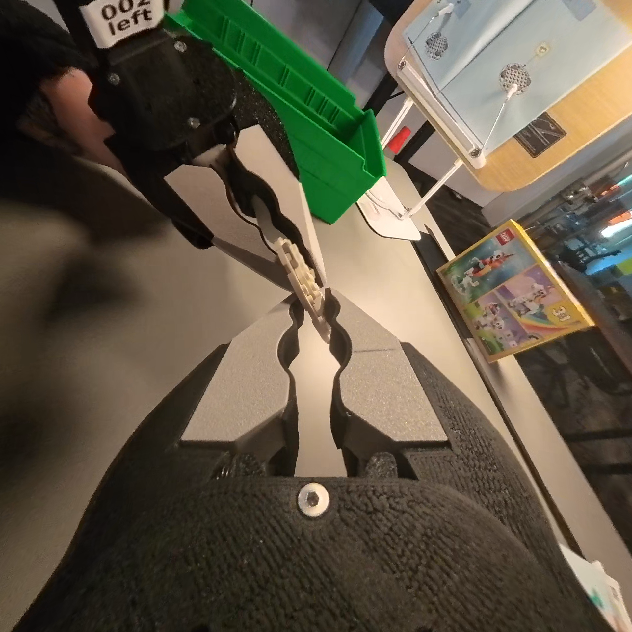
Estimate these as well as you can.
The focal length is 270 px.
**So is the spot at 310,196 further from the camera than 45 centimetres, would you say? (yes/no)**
no

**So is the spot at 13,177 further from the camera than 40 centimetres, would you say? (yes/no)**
no

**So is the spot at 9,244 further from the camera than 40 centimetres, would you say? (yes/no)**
no

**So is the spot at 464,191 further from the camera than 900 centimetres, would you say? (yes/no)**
no

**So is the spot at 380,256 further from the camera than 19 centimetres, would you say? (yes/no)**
yes

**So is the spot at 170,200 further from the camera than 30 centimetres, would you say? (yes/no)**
no

